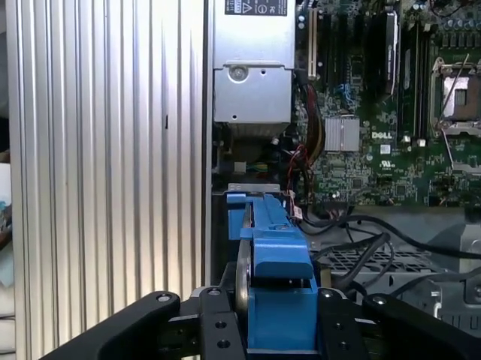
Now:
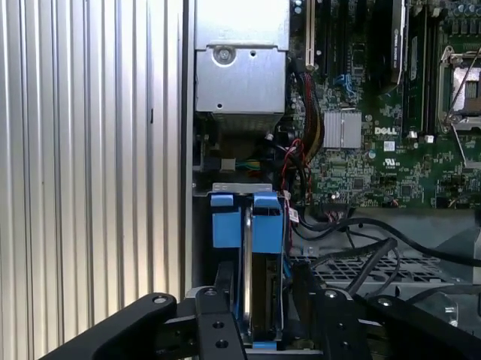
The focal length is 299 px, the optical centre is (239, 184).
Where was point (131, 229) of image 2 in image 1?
[147, 225]
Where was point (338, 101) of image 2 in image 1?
[338, 108]
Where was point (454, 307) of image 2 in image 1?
[439, 291]
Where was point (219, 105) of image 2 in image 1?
[234, 116]
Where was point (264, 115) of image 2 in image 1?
[273, 125]
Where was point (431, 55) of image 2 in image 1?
[423, 65]
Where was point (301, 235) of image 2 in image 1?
[304, 230]
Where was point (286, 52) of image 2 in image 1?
[292, 70]
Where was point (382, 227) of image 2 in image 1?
[379, 224]
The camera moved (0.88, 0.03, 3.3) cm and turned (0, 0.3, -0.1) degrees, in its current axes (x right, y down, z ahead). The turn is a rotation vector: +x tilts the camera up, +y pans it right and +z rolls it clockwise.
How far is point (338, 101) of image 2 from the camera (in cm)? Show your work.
Same point in image 1: (338, 108)
Lens distortion: small
Without the rotation = (338, 108) rotated by (0, -0.3, 0.1) degrees = (336, 108)
Shift in y = 108 − 101 = 7 px, too small to triangulate
Estimated depth ≈ 35.3 cm
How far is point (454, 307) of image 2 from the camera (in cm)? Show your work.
Same point in image 1: (439, 291)
Lens distortion: small
Without the rotation = (439, 291) rotated by (0, -0.3, 0.1) degrees = (437, 291)
Shift in x = 437 − 454 = -17 px
Pixels from centre = 437 − 239 = 198 px
Depth = (focal length × move right − pixels from centre × move ahead) ÷ shift = (299 × 0.88 − 198 × 3.3) ÷ (-17) = (263.12 − 653.4) ÷ (-17) = -390.28 ÷ (-17) = 23.0 cm
